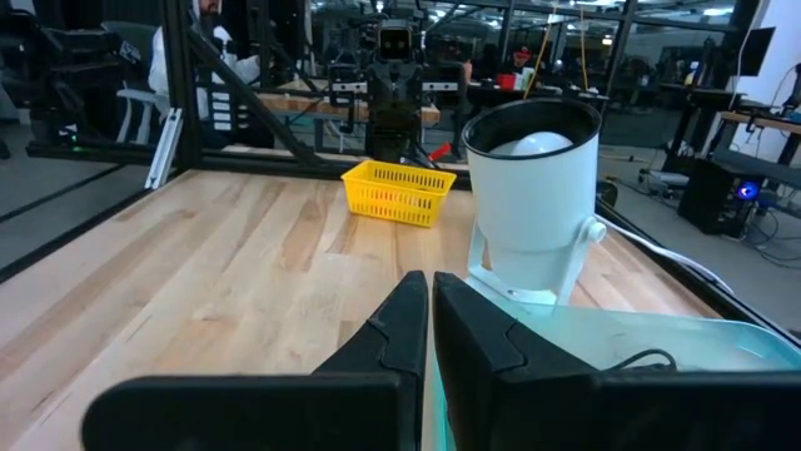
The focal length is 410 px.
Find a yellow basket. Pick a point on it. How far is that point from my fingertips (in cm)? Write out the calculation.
Where the fingertips would meet: at (438, 293), depth: about 10.9 cm
Yellow basket: at (396, 192), depth: about 56.6 cm
Ahead = object depth - fingertip depth = 56.6 - 10.9 = 45.7 cm
Right of the fingertips: about -1.4 cm
Down from the fingertips: about -6.2 cm
Straight-line distance = sqrt(ahead^2 + right^2 + down^2) = sqrt(45.7^2 + (-1.4)^2 + (-6.2)^2) = 46.1 cm
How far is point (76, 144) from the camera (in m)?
0.720
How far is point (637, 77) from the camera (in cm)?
429.0
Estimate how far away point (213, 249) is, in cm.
46.7
